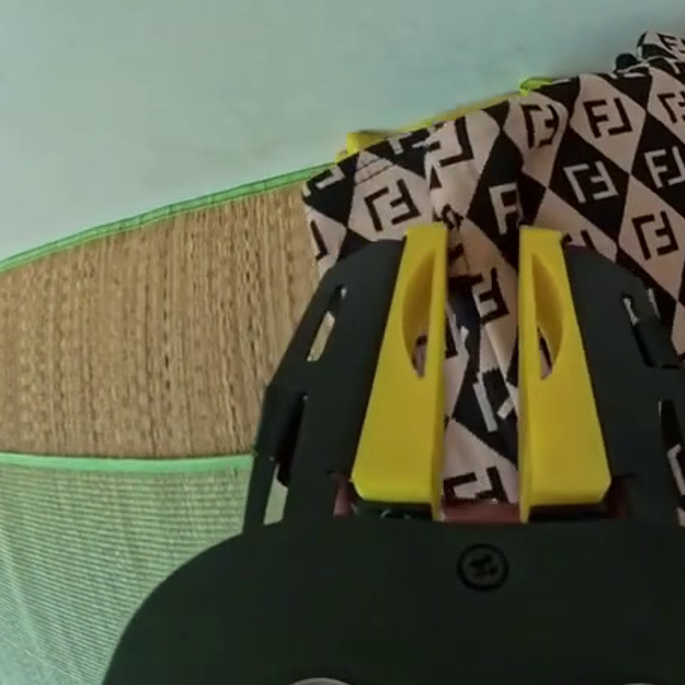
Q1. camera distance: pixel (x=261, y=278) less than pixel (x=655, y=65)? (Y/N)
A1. N

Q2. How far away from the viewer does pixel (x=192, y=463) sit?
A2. ~0.379 m

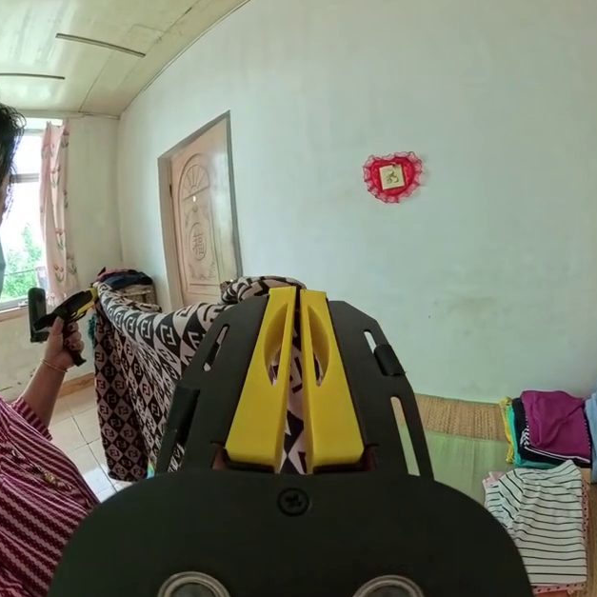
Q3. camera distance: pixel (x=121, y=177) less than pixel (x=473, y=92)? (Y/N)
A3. N

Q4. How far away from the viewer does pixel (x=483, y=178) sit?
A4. ~0.962 m

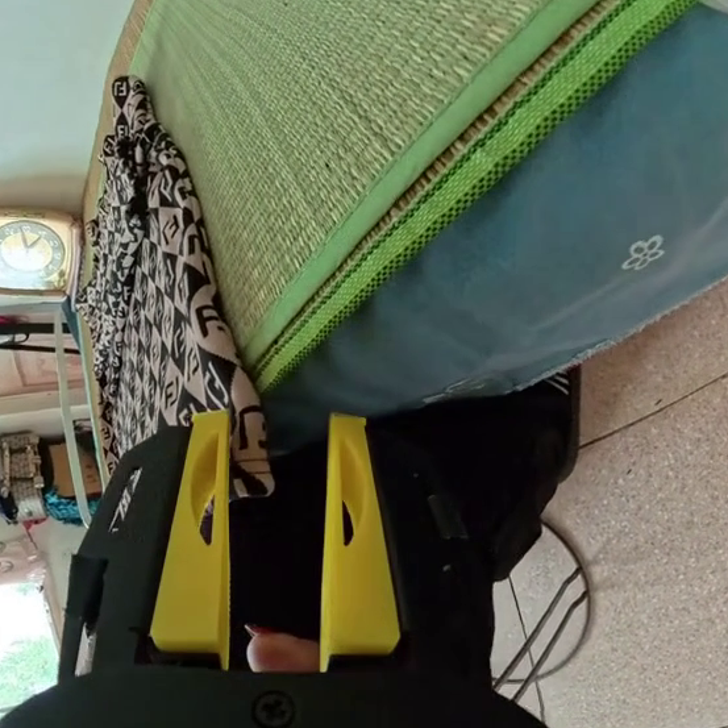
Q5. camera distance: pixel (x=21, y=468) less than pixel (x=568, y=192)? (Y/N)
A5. N

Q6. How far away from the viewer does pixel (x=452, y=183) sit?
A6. ~0.117 m

